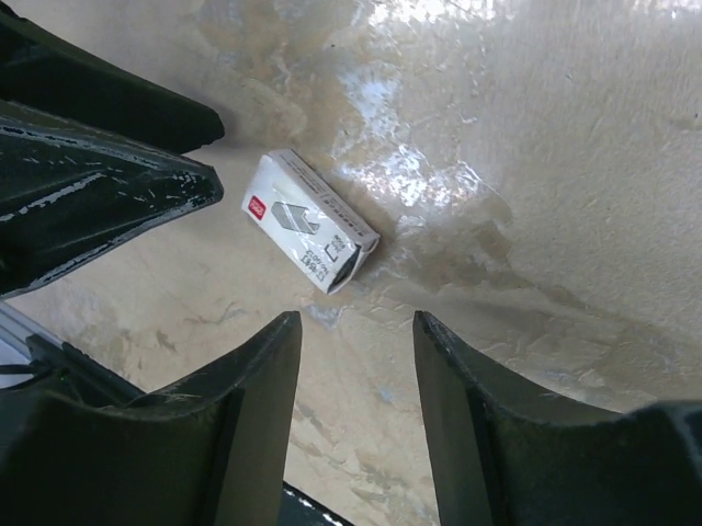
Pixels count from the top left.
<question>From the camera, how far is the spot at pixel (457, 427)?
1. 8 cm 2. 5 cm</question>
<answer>1</answer>
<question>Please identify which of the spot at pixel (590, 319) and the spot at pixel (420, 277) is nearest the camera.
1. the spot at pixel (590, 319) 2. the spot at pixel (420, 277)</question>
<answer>1</answer>
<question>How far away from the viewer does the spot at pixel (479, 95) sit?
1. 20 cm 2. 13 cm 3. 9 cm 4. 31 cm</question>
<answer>2</answer>
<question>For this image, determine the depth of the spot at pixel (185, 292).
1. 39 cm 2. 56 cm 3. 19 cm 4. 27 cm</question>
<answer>4</answer>
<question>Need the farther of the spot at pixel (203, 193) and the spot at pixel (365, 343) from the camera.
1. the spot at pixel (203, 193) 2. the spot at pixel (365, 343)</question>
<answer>2</answer>
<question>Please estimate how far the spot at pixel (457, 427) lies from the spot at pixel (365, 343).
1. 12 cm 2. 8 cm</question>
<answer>1</answer>
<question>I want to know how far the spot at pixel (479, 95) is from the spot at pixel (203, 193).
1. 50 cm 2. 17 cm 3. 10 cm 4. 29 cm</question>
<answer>3</answer>
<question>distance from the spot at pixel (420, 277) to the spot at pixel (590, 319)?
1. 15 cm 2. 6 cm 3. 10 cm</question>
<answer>2</answer>
